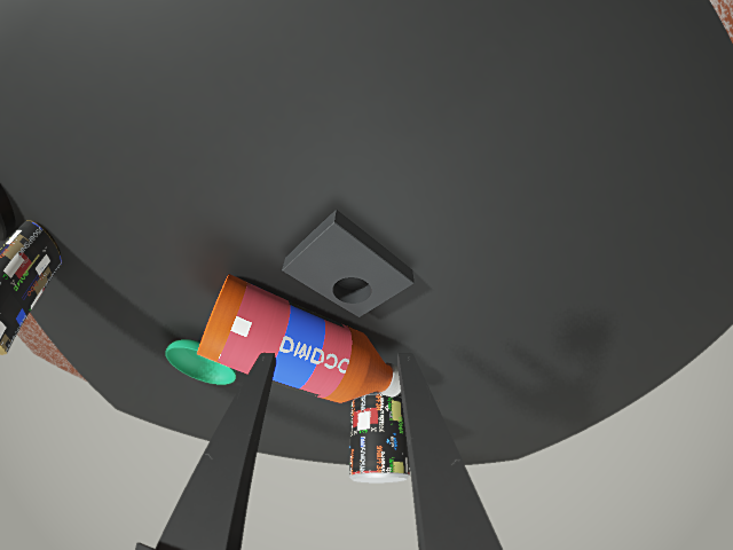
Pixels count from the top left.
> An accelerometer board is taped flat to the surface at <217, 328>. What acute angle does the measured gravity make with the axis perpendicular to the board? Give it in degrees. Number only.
45
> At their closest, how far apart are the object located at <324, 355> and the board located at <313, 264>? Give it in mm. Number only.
14
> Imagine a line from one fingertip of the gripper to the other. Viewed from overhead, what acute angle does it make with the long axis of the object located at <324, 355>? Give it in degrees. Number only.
35
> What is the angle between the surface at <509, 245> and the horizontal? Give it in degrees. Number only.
0
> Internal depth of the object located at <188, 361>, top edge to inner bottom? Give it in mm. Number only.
18
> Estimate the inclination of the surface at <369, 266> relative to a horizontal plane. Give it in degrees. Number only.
0
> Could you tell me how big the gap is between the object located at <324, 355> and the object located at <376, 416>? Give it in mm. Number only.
85
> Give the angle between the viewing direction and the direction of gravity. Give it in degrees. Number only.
45
